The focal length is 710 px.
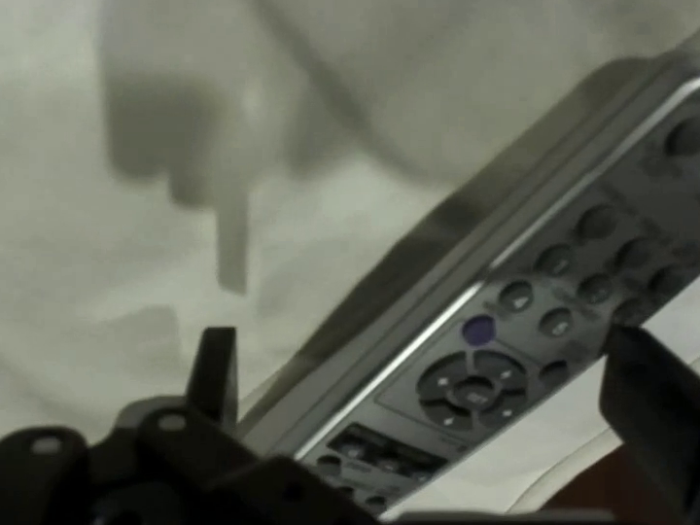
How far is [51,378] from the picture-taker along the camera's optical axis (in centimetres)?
19.1

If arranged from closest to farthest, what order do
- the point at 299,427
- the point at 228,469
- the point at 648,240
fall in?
the point at 228,469, the point at 648,240, the point at 299,427

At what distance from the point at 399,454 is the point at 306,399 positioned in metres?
0.027

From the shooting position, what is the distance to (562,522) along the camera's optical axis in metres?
0.098

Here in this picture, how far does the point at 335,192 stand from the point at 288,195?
0.039 ft

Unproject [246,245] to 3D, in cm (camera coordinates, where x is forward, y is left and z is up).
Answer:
(18.1, 2.7, 0.4)

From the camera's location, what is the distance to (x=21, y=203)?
0.589 feet

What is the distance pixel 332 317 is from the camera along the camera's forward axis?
0.185 metres

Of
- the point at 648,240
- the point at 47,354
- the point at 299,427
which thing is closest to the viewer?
the point at 648,240

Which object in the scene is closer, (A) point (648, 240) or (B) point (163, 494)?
(B) point (163, 494)

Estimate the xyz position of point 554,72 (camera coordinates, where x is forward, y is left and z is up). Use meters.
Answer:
(0.158, -0.043, 0.041)

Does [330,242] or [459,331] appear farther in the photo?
[330,242]

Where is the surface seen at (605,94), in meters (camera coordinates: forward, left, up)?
(0.153, -0.052, 0.034)

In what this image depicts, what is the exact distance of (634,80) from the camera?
0.139 metres

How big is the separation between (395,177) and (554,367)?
0.186 feet

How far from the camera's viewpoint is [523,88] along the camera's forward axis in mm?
161

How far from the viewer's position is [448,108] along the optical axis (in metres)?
0.165

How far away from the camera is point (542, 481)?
0.771 feet

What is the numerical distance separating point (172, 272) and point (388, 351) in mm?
63

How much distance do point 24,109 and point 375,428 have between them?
0.385 feet

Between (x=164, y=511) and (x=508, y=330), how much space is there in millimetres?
82

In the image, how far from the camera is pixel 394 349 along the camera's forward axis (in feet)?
0.509

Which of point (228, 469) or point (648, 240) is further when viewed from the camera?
point (648, 240)
